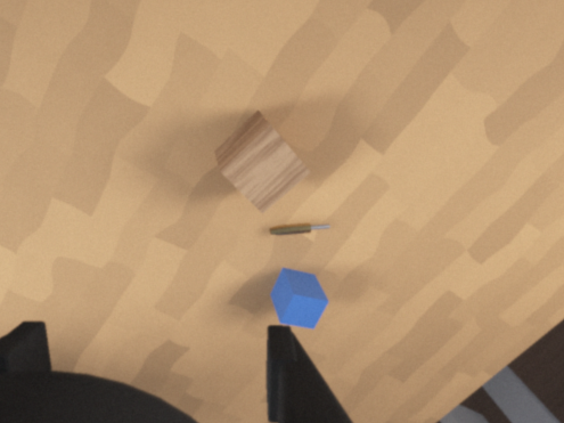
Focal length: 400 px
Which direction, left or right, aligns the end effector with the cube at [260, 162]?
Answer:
right
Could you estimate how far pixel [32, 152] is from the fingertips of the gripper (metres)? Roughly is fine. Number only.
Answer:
0.23
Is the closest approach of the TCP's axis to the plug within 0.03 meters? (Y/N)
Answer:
N
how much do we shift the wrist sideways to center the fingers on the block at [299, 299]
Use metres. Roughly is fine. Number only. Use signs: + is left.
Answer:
-0.07
